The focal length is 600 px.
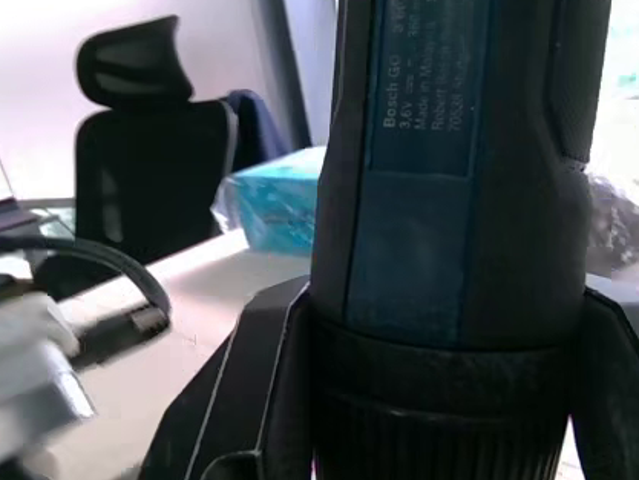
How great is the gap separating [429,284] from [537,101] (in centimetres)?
2.4

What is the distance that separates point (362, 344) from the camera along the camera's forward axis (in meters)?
0.075

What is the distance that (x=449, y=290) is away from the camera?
2.76 inches

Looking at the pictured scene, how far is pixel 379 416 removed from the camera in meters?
0.074

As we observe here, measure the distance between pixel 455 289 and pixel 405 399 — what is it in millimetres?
15

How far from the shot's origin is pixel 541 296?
7.1cm

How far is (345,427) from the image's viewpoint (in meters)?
0.078

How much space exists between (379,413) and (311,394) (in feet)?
0.037

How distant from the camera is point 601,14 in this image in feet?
0.222

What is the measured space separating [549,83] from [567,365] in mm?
36

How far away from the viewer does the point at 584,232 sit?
0.072 meters

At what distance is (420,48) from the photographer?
0.222ft

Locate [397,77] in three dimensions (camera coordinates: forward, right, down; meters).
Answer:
(0.069, 0.009, -0.019)

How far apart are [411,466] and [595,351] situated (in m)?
0.028

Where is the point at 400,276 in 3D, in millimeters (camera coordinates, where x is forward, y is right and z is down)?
(72, 10, 4)

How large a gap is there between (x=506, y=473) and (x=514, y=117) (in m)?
0.045

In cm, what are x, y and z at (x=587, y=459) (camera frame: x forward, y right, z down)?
(7.6, 3.6, 2.9)

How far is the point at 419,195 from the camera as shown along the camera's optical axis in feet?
0.231
